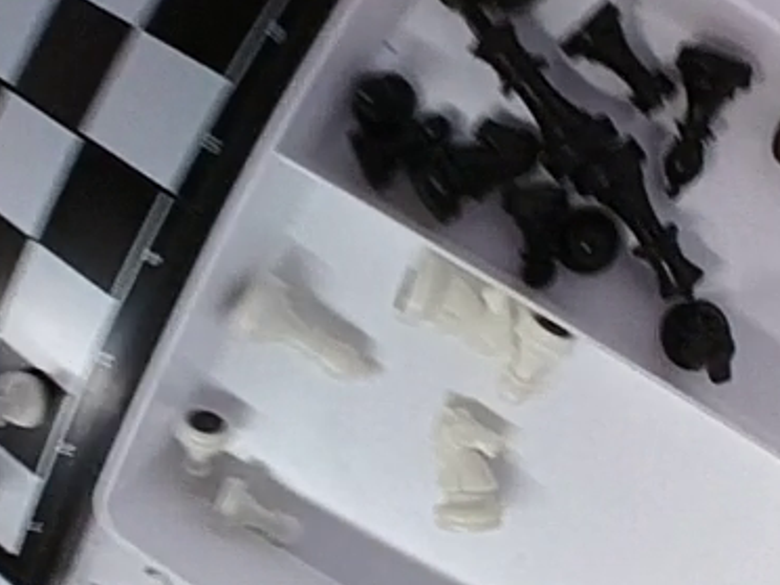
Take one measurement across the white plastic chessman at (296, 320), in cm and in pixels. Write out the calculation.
Physical size ≈ 3.6 cm
Edge pixels: (237, 296), (365, 350)
Apparent size = √((365 - 237)² + (350 - 296)²) = 139 px
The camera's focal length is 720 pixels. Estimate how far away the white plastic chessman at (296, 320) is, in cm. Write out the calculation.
Distance = focal length · physical size / apparent size = 720 · 3.6 / 139 = 18.6 cm
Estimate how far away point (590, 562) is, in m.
0.18
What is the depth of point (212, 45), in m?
0.17
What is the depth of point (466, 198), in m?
0.17
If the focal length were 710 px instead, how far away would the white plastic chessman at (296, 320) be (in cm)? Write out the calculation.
Distance = focal length · physical size / apparent size = 710 · 3.6 / 139 = 18.4 cm
